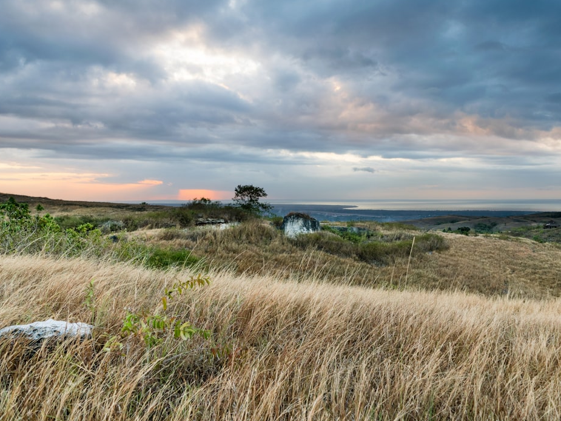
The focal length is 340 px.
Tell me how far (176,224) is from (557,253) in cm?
2705

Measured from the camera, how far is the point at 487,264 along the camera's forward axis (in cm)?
1949

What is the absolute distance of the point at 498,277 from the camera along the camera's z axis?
16.7 meters

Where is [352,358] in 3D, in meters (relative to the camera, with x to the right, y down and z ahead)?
(0.59, 1.21, 2.78)

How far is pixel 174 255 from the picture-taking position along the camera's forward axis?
12.6 meters

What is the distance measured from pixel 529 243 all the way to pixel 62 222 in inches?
1468

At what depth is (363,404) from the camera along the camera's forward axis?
2158 millimetres

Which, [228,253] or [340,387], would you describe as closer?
[340,387]

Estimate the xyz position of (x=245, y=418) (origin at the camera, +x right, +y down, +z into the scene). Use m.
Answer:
(-0.18, 1.10, 1.80)

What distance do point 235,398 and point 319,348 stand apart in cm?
96

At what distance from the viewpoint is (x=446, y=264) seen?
18500 millimetres

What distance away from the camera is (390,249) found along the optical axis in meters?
20.3

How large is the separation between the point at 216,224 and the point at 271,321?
18.1 m

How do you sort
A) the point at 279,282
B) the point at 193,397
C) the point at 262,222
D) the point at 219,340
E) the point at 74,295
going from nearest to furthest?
1. the point at 193,397
2. the point at 219,340
3. the point at 74,295
4. the point at 279,282
5. the point at 262,222

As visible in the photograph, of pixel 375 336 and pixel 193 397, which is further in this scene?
pixel 375 336

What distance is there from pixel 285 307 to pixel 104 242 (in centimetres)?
703

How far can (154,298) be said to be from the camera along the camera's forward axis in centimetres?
388

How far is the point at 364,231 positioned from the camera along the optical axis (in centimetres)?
2745

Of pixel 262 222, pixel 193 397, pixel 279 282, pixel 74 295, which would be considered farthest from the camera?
pixel 262 222

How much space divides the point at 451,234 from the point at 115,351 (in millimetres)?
34835

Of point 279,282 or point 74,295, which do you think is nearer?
point 74,295

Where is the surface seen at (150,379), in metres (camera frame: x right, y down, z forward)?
(-0.85, 1.10, 2.24)

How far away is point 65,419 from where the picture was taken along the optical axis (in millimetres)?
1912
